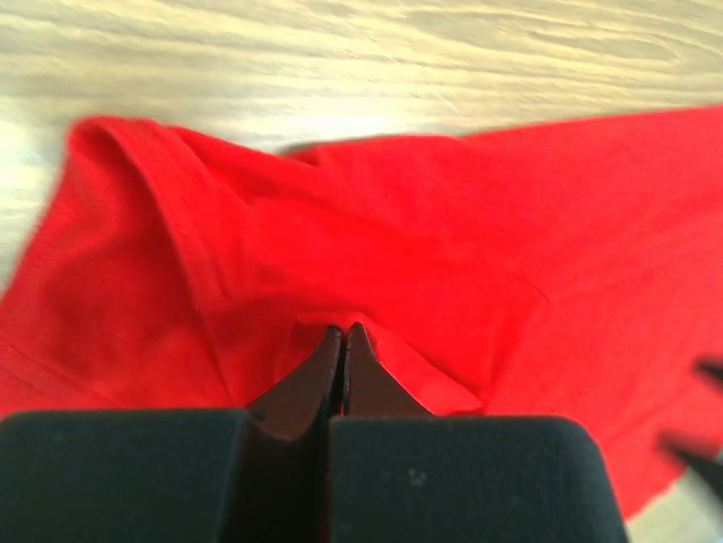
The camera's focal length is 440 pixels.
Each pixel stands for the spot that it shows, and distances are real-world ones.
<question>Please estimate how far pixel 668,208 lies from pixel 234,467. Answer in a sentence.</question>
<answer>Measured point to point, pixel 668,208 and pixel 234,467 are 36.8 cm apart.</answer>
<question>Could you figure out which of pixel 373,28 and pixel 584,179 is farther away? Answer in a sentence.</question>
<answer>When pixel 373,28 and pixel 584,179 are compared by camera distance, the farther is pixel 584,179.</answer>
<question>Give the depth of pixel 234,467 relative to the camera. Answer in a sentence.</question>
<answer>Looking through the camera, pixel 234,467 is about 3.6 cm away.</answer>
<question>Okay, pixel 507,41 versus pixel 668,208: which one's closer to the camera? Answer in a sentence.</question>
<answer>Of pixel 507,41 and pixel 668,208, the shallower in depth is pixel 507,41.</answer>
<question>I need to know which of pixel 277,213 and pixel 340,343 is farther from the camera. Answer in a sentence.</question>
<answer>Looking at pixel 277,213 and pixel 340,343, the one further back is pixel 277,213.</answer>
